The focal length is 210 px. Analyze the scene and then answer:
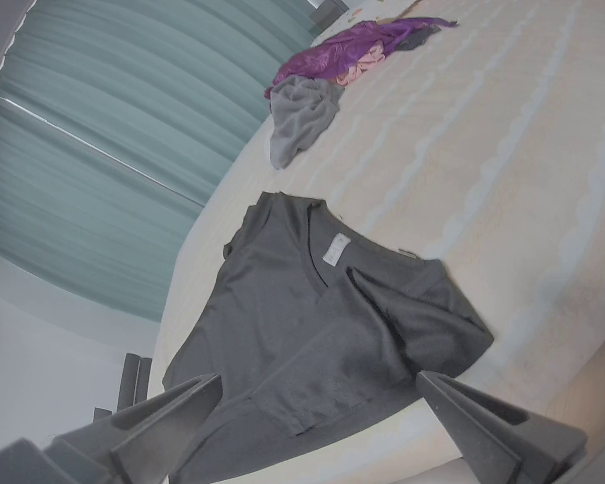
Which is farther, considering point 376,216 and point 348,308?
point 376,216

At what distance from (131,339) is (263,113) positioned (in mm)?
2611

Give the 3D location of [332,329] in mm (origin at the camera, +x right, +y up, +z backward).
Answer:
(25, -72, -167)

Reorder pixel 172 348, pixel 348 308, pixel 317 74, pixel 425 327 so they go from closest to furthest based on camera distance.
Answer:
pixel 425 327 → pixel 348 308 → pixel 317 74 → pixel 172 348

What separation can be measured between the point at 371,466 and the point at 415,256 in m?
0.159

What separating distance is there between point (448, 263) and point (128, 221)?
2132 millimetres

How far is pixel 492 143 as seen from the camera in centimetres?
13.4

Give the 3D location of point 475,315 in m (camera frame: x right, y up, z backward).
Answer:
(0.099, -0.039, -0.095)

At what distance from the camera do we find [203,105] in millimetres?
1288

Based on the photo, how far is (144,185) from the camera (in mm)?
1440

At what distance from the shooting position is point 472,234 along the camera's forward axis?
0.403ft

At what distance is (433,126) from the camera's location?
194 millimetres

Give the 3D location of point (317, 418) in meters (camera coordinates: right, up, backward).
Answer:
(0.010, -0.137, -0.132)

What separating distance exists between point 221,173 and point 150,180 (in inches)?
22.18

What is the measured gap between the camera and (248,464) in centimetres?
15.5

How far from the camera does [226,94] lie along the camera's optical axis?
4.249 feet

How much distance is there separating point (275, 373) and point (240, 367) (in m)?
0.086

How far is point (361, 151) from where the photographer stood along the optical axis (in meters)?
0.272

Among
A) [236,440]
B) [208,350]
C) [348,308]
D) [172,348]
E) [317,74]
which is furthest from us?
[172,348]

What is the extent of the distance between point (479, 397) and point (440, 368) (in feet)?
0.186

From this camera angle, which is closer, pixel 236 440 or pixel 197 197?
pixel 236 440

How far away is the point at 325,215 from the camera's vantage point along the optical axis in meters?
0.259

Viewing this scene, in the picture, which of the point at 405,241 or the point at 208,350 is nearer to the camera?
the point at 405,241
